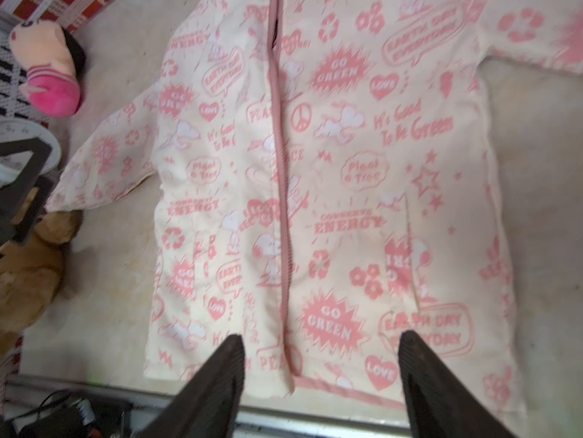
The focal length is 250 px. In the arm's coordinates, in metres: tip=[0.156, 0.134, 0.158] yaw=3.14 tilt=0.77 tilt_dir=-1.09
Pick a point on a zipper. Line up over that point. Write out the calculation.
Zipper: at (273, 72)
Spot straight below the gripper: (385, 306)
Gap right in the image ≈ -0.121 m
Gap up in the image ≈ 0.252 m
Image right, in the arm's axes = (cos(yaw), sin(yaw)) = (cos(3.14), sin(3.14)) = (-1.000, 0.002)
Image up, in the arm's axes = (-sin(yaw), cos(yaw)) = (-0.002, -1.000)
Move = gap right × image right + gap up × image up = -0.121 × (-1.000, 0.002) + 0.252 × (-0.002, -1.000) = (0.120, -0.252) m
Target = tip + move = (0.156, 0.134) + (0.120, -0.252) = (0.276, -0.118) m
Distance to move = √(0.120² + (-0.252)²) = 0.279 m
Lined up already (within 0.02 m)? 0.279 ≥ 0.02, so no
